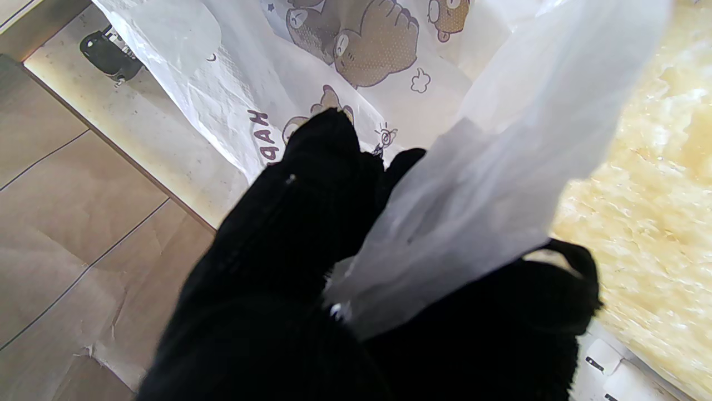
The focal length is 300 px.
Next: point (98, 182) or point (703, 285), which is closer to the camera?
Point (703, 285).
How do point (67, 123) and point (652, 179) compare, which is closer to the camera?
Point (652, 179).
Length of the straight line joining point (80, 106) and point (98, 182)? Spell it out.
Eighteen centimetres.
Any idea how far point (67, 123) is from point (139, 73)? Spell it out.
Sixteen centimetres.
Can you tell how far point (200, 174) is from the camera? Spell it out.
Fifty-five centimetres.
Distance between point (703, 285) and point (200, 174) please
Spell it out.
Seventy centimetres.
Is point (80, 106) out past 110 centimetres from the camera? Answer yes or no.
No.
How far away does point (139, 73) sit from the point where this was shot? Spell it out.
Sixty-two centimetres.
